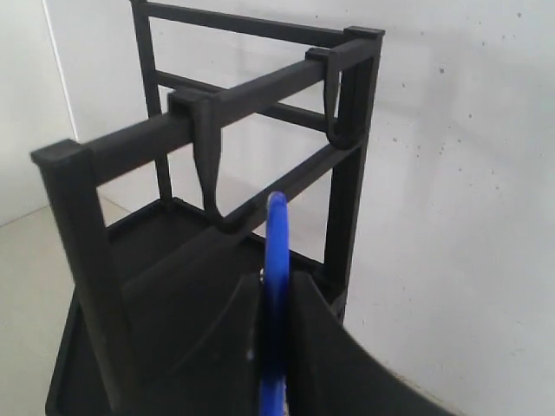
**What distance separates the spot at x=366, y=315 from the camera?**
49.4 cm.

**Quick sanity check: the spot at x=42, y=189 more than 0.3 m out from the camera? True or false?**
true

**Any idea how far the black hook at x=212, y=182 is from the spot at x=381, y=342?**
Roughly 40.6 cm in a straight line.

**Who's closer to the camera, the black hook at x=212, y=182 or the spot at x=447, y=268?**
That's the black hook at x=212, y=182.

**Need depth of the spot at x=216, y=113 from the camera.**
Estimated at 16.0 cm.

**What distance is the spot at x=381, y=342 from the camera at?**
Roughly 49.9 cm.

